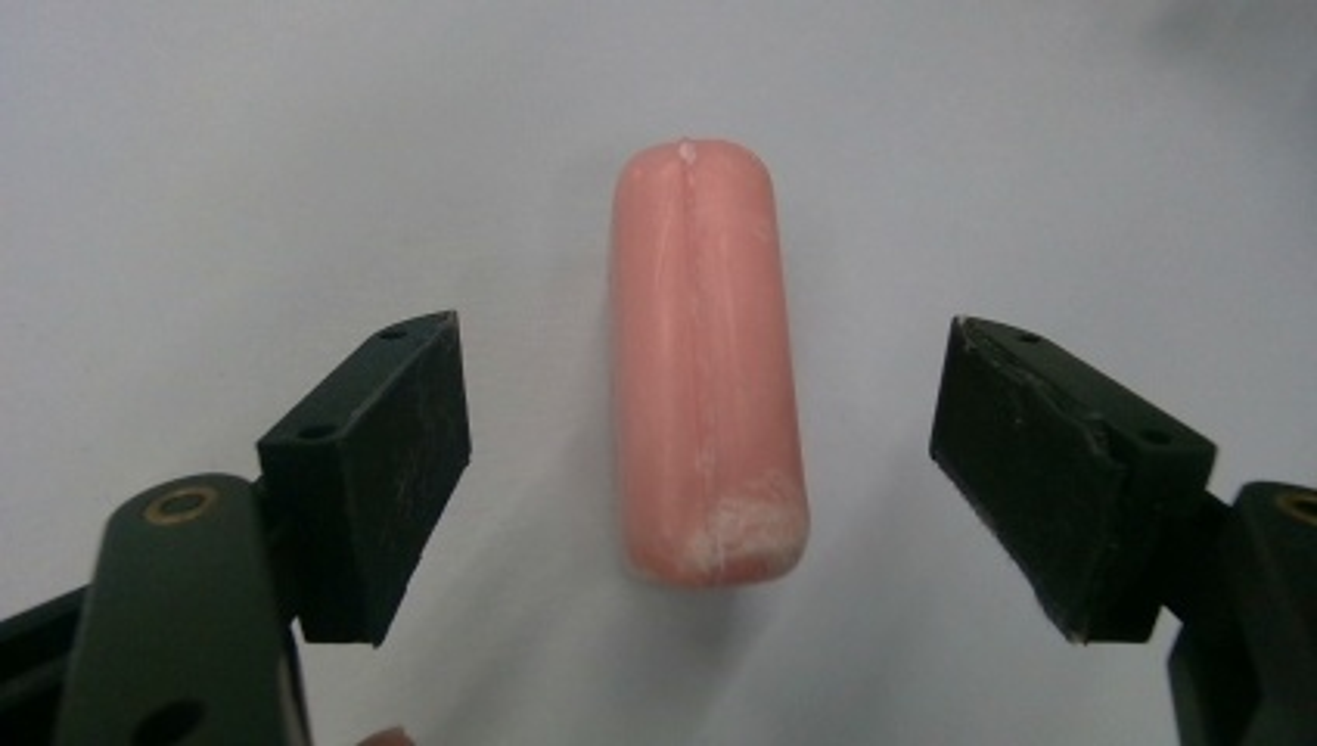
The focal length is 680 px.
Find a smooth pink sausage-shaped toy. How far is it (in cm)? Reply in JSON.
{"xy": [715, 511], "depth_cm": 10.2}
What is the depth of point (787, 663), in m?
0.148
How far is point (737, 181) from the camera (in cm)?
11.8
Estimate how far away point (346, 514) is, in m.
0.073
